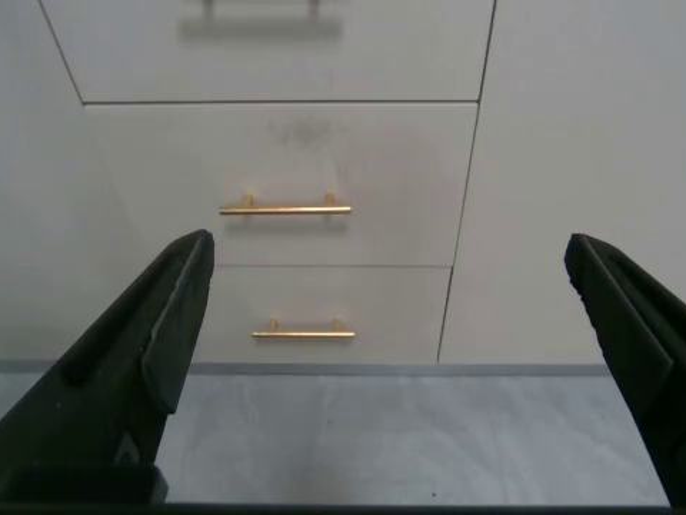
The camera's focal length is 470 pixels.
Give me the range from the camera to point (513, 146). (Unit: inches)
20.5 inches, roughly.
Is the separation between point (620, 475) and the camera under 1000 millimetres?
yes
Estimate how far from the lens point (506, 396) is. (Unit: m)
Close to 0.804 metres.
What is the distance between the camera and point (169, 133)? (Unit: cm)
Point (169, 133) sits about 52.1 centimetres away.
